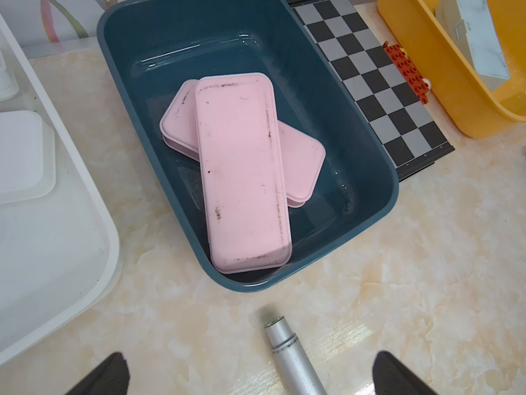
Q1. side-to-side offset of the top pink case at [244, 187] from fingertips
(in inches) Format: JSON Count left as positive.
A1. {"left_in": 0.3}

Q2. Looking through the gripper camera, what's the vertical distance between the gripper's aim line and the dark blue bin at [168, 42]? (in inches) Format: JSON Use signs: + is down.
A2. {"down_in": -5.4}

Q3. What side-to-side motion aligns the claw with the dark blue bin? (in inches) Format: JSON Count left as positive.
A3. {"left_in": 4.6}

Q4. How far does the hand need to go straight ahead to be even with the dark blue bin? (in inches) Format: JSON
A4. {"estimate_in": 14.1}

